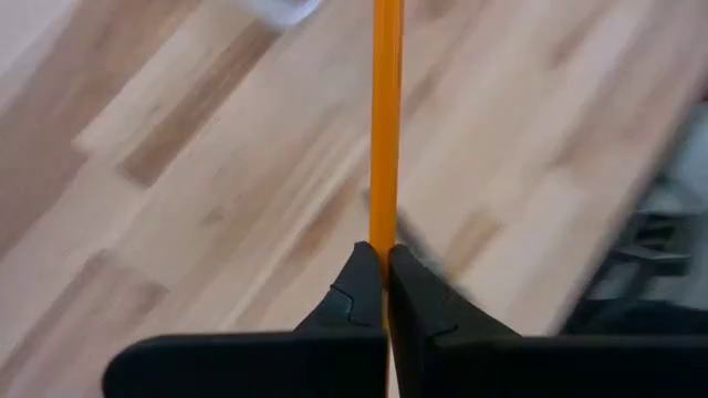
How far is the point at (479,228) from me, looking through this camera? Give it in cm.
27.2
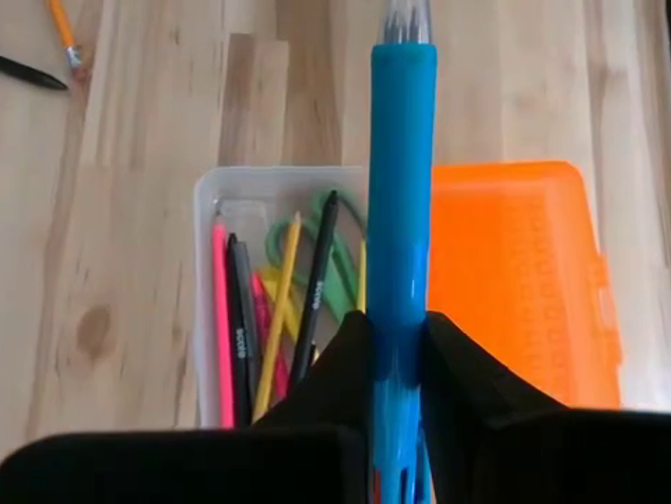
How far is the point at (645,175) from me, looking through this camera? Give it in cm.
39.2
